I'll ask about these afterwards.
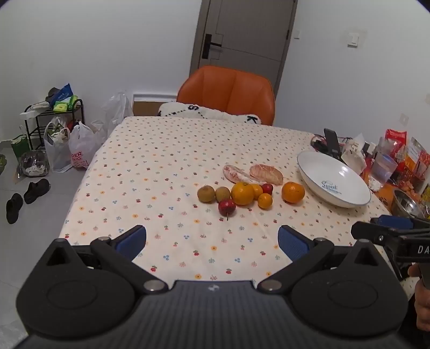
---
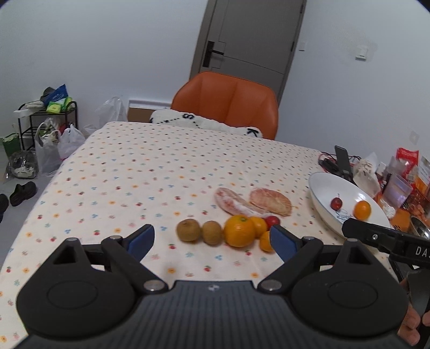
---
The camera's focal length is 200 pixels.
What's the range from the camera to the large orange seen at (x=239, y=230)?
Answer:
The camera is separated from the large orange seen at (x=239, y=230) by 214 mm.
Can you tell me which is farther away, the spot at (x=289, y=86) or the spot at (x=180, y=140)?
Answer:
Of the spot at (x=289, y=86) and the spot at (x=180, y=140), the more distant from the viewpoint is the spot at (x=289, y=86).
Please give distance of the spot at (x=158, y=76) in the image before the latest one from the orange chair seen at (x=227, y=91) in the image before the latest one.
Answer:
Between the spot at (x=158, y=76) in the image before the latest one and the orange chair seen at (x=227, y=91) in the image before the latest one, the distance is 953 mm.
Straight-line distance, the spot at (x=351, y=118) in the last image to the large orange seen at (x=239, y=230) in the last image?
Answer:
The straight-line distance between the spot at (x=351, y=118) in the last image and the large orange seen at (x=239, y=230) in the last image is 1181 mm.
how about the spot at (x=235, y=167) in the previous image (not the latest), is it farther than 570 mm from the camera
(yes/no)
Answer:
No.
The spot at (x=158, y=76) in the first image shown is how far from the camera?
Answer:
Along the camera's viewing axis, the spot at (x=158, y=76) in the first image shown is 1545 mm out.
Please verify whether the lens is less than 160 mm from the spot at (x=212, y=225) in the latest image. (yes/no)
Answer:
No.
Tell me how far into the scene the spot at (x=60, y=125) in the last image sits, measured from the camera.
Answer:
Measured from the camera, the spot at (x=60, y=125) in the last image is 1287 mm away.
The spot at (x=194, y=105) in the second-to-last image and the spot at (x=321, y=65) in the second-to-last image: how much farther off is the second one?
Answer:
With the spot at (x=194, y=105) in the second-to-last image set to zero depth, the spot at (x=321, y=65) in the second-to-last image sits at 287 mm.
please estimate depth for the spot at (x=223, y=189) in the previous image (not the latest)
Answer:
The range from the camera to the spot at (x=223, y=189) in the previous image (not the latest) is 316 mm.
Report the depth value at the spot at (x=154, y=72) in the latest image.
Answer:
The z-distance from the camera to the spot at (x=154, y=72) in the latest image is 1443 mm.
